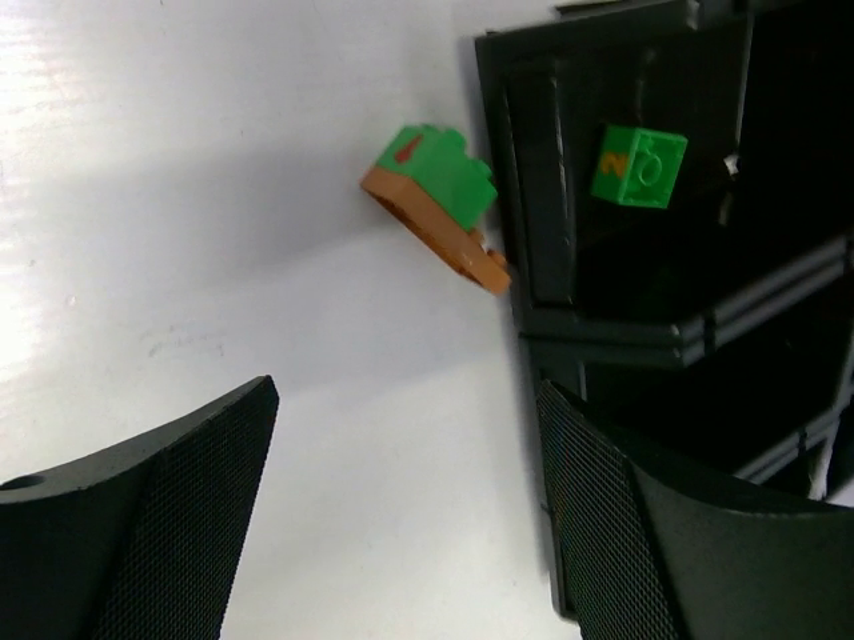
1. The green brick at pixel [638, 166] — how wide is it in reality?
0.04 metres
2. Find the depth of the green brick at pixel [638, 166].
0.23 metres.
